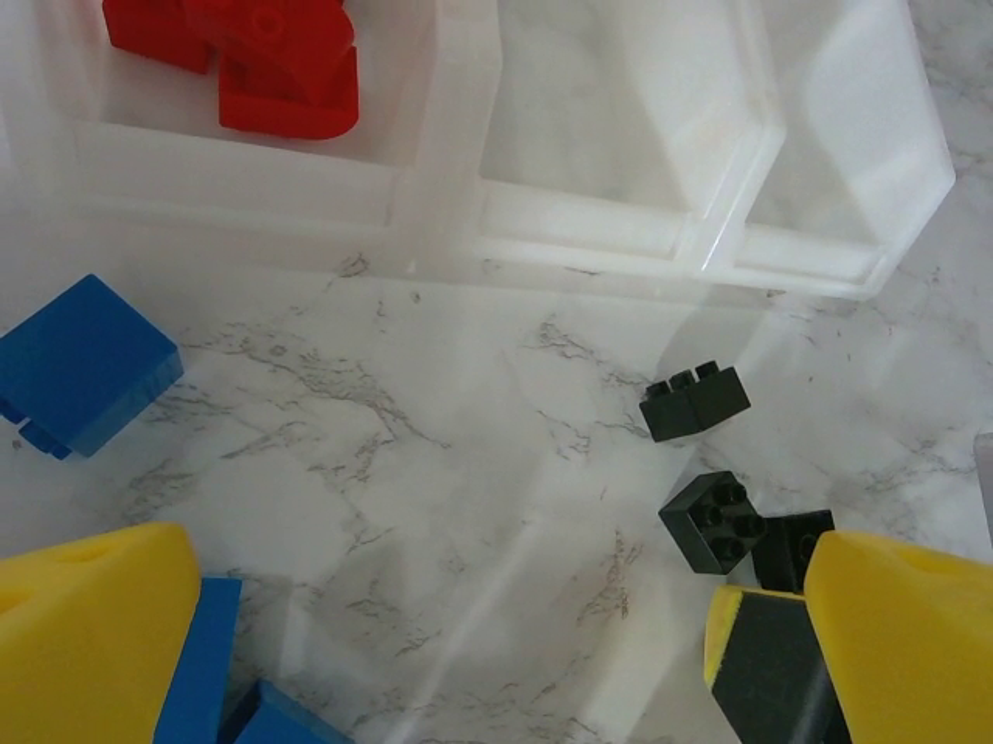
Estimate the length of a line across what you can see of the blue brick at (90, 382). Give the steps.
Real size: about 3.9 cm
Opposite edges: (32, 317), (127, 423)
Apparent size = sqrt((127 - 32)^2 + (423 - 317)^2) = 142 px
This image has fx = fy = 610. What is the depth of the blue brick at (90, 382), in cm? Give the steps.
Distance = focal length * real size / apparent size = 610 * 3.9 / 142 = 16.8 cm
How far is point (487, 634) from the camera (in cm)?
22.1
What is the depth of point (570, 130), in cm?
29.5
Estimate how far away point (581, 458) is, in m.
0.26
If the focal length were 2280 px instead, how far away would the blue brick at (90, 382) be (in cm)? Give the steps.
Distance = focal length * real size / apparent size = 2280 * 3.9 / 142 = 62.6 cm
